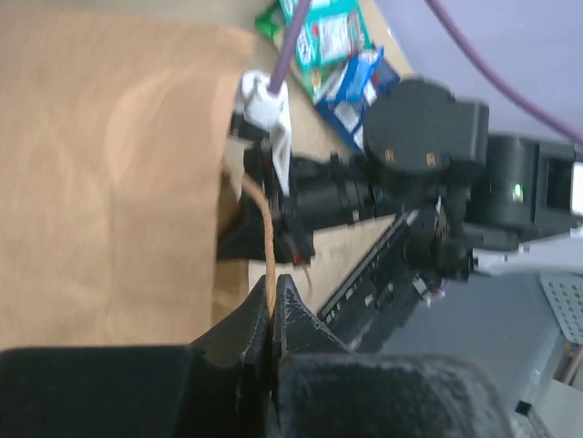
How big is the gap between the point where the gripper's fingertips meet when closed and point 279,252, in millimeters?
149

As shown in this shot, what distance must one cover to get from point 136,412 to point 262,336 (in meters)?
0.056

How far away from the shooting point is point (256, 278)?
48.2 cm

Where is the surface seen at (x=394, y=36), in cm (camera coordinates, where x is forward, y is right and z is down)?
(69.4, 19.5, -36.5)

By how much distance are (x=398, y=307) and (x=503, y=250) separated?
380 mm

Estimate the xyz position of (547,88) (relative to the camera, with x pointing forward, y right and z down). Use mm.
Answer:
(586, 420, -223)

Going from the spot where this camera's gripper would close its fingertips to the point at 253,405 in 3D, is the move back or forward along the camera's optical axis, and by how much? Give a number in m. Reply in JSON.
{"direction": "back", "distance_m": 0.091}

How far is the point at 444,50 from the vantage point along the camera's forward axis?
0.654 m

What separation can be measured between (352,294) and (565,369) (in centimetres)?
267.5

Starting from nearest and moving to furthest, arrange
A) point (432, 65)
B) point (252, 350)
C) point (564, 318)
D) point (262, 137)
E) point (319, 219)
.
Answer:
point (252, 350)
point (262, 137)
point (319, 219)
point (432, 65)
point (564, 318)

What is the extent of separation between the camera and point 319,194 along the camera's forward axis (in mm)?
264

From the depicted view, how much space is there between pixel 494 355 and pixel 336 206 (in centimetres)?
66.7

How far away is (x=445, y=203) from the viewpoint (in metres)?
0.252

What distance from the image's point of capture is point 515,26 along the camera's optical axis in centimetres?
55.8

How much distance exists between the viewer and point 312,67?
0.494 meters

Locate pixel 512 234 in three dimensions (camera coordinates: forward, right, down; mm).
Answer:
(242, 149, 8)

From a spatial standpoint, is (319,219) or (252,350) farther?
(319,219)

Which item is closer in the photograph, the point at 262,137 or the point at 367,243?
the point at 262,137

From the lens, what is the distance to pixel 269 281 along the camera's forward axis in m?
0.133

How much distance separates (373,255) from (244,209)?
357 millimetres

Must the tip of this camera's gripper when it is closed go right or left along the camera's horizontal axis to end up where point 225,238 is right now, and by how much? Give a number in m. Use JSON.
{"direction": "left", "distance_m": 0.052}

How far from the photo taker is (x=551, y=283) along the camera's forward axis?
0.794 m

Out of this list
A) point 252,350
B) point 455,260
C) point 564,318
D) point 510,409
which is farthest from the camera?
point 564,318

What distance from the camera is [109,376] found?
31 millimetres

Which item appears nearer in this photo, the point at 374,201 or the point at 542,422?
the point at 374,201

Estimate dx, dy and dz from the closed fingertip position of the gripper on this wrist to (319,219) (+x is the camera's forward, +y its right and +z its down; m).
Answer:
(0.123, 0.026, -0.027)

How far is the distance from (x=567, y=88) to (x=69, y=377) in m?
0.742
